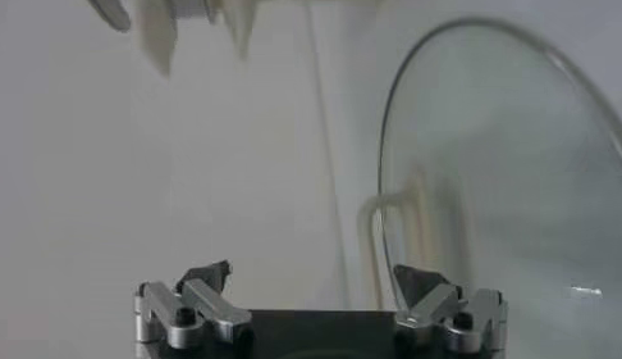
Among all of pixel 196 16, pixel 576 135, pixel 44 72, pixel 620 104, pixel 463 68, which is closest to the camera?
pixel 620 104

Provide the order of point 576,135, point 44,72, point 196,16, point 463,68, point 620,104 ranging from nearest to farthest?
point 620,104, point 576,135, point 463,68, point 196,16, point 44,72

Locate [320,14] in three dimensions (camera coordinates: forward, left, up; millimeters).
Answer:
(552, -12, 218)

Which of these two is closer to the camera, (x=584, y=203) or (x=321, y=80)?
(x=584, y=203)

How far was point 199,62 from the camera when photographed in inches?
23.11

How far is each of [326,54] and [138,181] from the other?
0.31 meters

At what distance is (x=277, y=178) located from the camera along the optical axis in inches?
24.06

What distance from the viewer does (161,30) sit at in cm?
27.1

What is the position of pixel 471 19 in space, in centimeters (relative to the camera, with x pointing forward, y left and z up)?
(24.7, -9.4, 9.3)

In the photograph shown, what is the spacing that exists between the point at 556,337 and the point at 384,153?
0.22 m

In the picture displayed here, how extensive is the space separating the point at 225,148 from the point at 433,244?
35.2 centimetres

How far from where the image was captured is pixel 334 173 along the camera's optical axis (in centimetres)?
61.0

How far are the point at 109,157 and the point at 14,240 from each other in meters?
0.17

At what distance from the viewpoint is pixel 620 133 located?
0.17m

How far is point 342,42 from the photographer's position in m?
0.48

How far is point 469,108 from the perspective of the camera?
0.865 ft

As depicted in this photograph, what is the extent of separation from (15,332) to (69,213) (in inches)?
7.00

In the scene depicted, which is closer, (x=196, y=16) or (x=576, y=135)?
(x=576, y=135)

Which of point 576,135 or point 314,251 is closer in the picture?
point 576,135

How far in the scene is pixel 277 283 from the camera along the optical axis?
0.62 meters

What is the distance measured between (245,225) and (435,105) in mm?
375

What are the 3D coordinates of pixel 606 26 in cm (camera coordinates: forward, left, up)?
(16.8, -11.7, 6.1)

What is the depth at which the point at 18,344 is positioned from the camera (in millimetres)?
565
